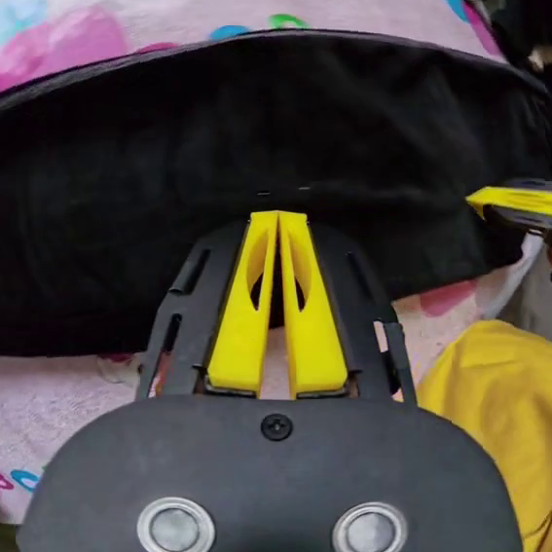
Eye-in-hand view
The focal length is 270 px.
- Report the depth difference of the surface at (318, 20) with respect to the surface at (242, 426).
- 5.8 inches.
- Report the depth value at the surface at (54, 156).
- 5.5 inches.
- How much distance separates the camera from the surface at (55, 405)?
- 7.4 inches.
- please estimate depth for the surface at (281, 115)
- 7.1 inches.
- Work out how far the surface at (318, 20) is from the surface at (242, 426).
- 13.0 inches.
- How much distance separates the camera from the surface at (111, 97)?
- 5.6 inches.
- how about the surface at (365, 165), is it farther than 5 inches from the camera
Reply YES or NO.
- YES.
